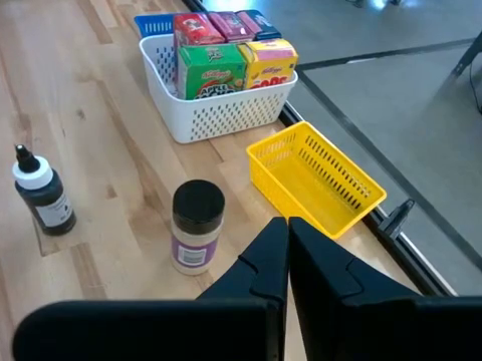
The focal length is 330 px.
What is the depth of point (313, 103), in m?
2.004
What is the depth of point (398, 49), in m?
2.703
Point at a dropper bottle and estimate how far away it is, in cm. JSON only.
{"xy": [38, 184], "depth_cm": 28.0}
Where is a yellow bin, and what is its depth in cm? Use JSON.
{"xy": [319, 190], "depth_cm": 45.5}
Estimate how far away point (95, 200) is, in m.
0.378
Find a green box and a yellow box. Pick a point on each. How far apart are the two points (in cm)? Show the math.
Green box: pixel (210, 63), depth ~ 37.7 cm
Yellow box: pixel (270, 55), depth ~ 41.1 cm
Offset in the image plane ~ 7.3 cm
Depth offset = 41.1 - 37.7 = 3.4 cm
Total distance = sqrt(offset in the image plane**2 + depth offset**2) = sqrt(7.3**2 + 3.4**2) = 8.1 cm
